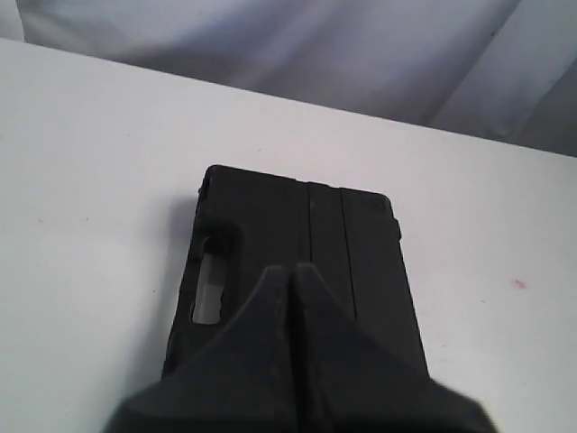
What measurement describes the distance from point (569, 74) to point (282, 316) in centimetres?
92.9

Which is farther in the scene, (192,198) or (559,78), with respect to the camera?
(559,78)

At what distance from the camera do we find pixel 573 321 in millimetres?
520

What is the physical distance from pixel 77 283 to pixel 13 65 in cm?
35.5

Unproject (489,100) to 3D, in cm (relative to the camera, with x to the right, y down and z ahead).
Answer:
(39.6, -18.7, 87.2)

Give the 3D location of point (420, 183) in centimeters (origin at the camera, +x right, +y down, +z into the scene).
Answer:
(18.8, -1.8, 62.6)

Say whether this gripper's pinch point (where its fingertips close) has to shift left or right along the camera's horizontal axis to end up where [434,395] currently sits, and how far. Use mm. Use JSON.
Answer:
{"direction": "right", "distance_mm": 18}

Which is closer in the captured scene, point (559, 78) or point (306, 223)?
point (306, 223)

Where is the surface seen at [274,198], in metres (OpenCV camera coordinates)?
(-0.013, 0.002, 0.461)

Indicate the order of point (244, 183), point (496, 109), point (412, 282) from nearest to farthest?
point (244, 183), point (412, 282), point (496, 109)

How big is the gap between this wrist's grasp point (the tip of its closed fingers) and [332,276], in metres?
0.298

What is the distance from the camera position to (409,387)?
6.2 cm

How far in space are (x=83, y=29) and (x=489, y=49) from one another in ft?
2.417

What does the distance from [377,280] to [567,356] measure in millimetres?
244

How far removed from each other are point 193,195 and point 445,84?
0.607 meters

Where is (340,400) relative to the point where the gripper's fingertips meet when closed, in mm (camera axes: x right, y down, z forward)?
(5, -6, -62)

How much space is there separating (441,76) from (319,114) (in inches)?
13.19

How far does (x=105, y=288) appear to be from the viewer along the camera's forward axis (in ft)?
1.373

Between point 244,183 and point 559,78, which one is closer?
point 244,183

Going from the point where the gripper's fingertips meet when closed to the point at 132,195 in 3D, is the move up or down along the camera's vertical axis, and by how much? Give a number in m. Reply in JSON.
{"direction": "up", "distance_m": 0.033}

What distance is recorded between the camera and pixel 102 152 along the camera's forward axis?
0.529 m

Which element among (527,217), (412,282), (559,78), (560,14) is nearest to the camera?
(412,282)

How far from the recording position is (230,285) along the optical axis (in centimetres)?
38.8

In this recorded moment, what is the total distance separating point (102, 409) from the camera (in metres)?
0.351

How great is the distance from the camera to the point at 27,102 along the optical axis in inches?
21.84

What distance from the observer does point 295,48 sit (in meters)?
0.820

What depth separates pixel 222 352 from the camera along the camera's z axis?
0.074m
